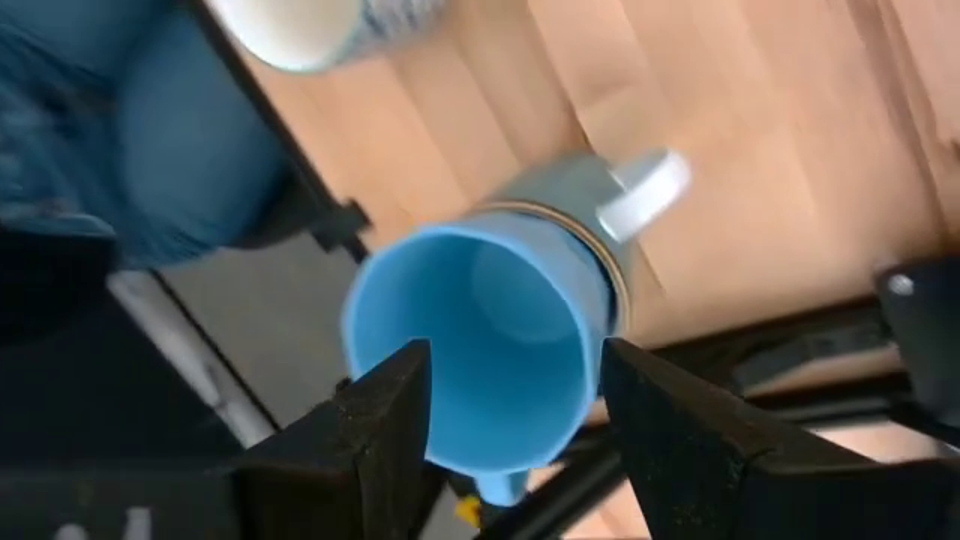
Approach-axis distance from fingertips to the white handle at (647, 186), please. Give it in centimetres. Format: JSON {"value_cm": 8.9}
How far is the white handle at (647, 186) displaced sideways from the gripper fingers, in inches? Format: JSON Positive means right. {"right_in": 2.1}
